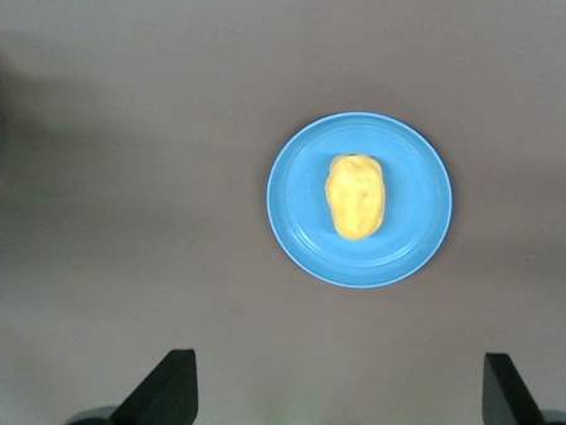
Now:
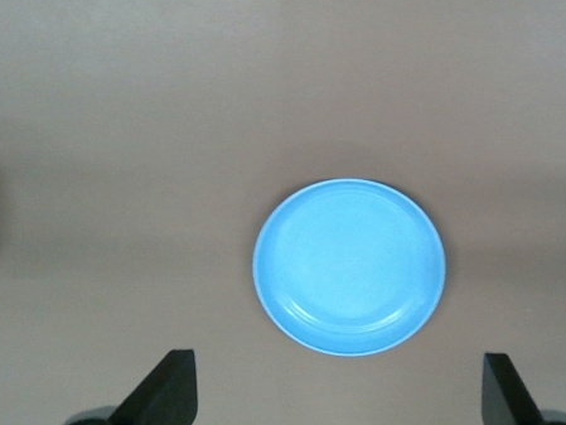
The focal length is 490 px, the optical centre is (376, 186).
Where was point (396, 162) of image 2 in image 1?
[413, 99]
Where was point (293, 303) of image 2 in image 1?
[304, 233]
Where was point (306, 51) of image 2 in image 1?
out of view
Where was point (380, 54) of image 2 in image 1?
out of view
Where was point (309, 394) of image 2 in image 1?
[315, 323]
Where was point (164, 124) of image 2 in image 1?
[187, 49]
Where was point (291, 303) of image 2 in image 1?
[303, 233]
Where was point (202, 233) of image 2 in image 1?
[219, 160]
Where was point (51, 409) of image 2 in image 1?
[71, 321]
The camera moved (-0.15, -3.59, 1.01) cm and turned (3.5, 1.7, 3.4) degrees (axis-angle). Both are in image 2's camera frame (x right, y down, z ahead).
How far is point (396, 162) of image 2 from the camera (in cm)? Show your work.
In image 1: (413, 99)
Lens distortion: small
With the camera's turn undone = (413, 99) rotated by (-3.5, -1.7, -3.4) degrees = (394, 128)
Disparity in y = 128 − 162 = -34 px
Pixels from centre = 128 − 186 = -58 px
Depth = (focal length × move down − pixels from centre × move ahead) ÷ disparity = (490 × (-3.59) − (-58) × 1.01) ÷ (-34) = (-1759.1 − (-58.58)) ÷ (-34) = -1700.52 ÷ (-34) = 50.0 cm
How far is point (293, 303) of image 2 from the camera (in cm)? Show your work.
In image 1: (304, 233)
Lens distortion: small
With the camera's turn undone = (304, 233) rotated by (-3.5, -1.7, -3.4) degrees = (292, 268)
Disparity in y = 268 − 303 = -35 px
Pixels from centre = 268 − 186 = 82 px
Depth = (focal length × move down − pixels from centre × move ahead) ÷ disparity = (490 × (-3.59) − 82 × 1.01) ÷ (-35) = (-1759.1 − 82.82) ÷ (-35) = -1841.92 ÷ (-35) = 52.6 cm
